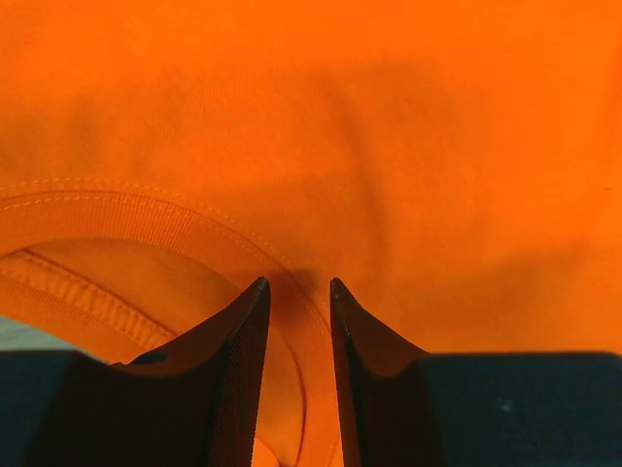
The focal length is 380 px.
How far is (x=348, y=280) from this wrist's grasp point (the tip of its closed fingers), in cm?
2.7

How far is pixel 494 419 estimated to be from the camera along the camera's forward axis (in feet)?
0.097

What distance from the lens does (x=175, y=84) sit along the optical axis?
126 millimetres

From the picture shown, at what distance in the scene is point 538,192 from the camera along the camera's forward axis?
16.7 centimetres

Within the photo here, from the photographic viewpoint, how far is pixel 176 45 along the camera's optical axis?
12.3cm

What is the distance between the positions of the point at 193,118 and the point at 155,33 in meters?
0.028

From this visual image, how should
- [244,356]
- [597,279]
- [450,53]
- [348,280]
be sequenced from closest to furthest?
1. [244,356]
2. [450,53]
3. [348,280]
4. [597,279]

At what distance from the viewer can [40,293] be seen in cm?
13.5

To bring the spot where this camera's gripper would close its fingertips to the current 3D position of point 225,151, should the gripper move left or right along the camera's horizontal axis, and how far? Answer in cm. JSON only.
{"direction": "left", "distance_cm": 2.5}

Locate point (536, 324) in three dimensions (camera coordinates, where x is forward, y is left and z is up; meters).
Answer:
(0.193, -0.114, -0.044)

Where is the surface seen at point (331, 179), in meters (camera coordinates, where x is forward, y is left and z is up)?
(0.144, -0.007, 0.022)

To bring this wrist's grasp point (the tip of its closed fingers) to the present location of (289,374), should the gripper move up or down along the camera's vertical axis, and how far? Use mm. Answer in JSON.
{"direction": "down", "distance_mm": 42}

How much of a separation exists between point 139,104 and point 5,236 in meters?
0.065

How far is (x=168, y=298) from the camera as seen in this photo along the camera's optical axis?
147 millimetres

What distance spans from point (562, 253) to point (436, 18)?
4.86 inches

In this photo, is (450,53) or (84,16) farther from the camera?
(450,53)

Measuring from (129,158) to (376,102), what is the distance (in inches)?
3.55

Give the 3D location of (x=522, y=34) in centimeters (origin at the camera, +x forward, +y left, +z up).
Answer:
(14.5, -8.0, 7.8)

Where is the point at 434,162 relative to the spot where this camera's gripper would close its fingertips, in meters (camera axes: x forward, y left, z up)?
(0.005, -0.055, 0.049)

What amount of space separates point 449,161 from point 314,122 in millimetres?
59

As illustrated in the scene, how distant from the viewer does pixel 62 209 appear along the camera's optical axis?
130 mm

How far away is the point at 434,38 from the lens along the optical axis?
14.0cm

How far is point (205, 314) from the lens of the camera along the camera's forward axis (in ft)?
0.493

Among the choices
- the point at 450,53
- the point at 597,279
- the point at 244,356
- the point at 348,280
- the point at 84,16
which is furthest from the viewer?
the point at 597,279

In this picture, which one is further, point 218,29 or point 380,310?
point 380,310

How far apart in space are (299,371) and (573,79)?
168 mm

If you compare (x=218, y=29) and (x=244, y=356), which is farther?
(x=218, y=29)
